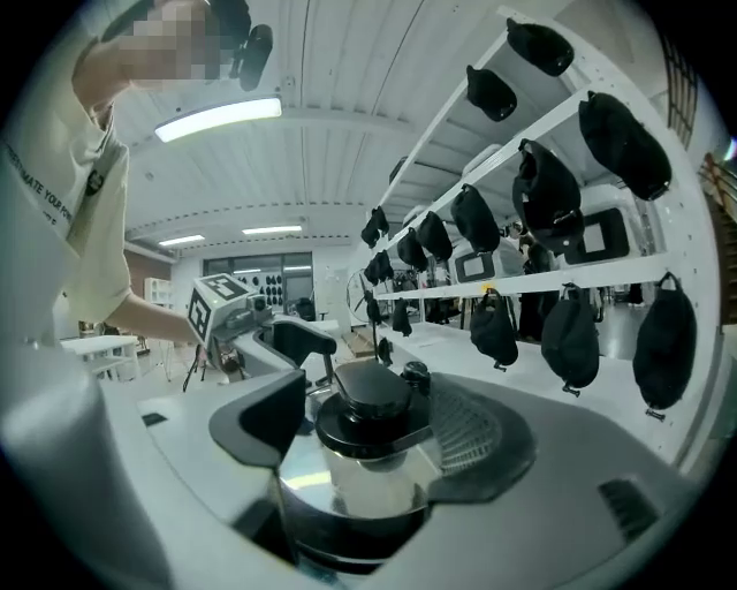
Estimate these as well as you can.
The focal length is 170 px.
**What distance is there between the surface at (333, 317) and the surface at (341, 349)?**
1.19 meters

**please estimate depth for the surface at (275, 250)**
4.36 meters

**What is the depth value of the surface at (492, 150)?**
0.56 meters

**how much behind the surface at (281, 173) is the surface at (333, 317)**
2.34 meters

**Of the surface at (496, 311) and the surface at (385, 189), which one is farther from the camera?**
the surface at (385, 189)

